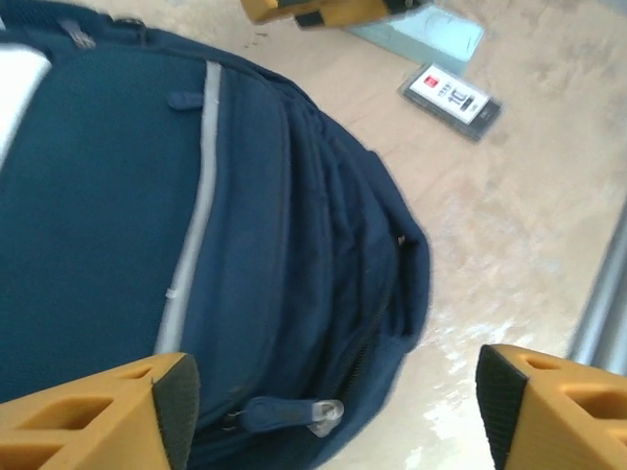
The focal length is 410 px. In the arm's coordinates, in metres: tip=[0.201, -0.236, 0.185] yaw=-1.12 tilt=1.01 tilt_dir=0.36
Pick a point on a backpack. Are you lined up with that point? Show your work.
Backpack: pixel (288, 271)
Where the gripper would land if it went straight down: (308, 415)
Offset right in the image ~ -0.012 m
Offset up in the image ~ 0.067 m
Image right, in the arm's axes = (cos(yaw), sin(yaw)) = (cos(-1.12), sin(-1.12)) = (0.436, -0.900)
Image up, in the arm's axes = (-sin(yaw), cos(yaw)) = (0.900, 0.436)
Move = offset right * image right + offset up * image up = -0.012 * (0.436, -0.900) + 0.067 * (0.900, 0.436) = (0.055, 0.040) m
Goal = tip + move = (0.201, -0.236) + (0.055, 0.040) = (0.256, -0.196) m
Distance to move = sqrt(0.055**2 + 0.040**2) = 0.068 m
Lined up (within 0.02 m)? 0.068 >= 0.02, so no
